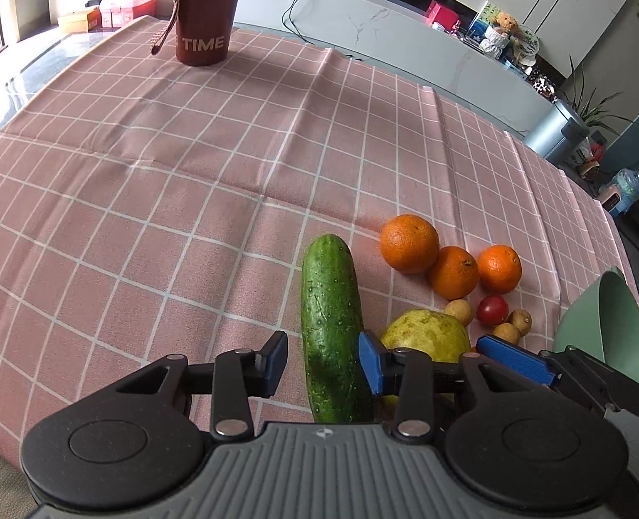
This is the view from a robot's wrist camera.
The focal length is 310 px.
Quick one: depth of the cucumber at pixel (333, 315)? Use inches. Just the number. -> 6.7
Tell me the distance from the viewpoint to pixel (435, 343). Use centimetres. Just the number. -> 15.5
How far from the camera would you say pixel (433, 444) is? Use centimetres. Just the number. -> 5.5
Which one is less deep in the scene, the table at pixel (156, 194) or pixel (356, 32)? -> table at pixel (156, 194)
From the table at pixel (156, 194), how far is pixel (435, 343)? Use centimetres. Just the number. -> 21.9
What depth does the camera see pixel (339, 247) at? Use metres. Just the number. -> 0.198
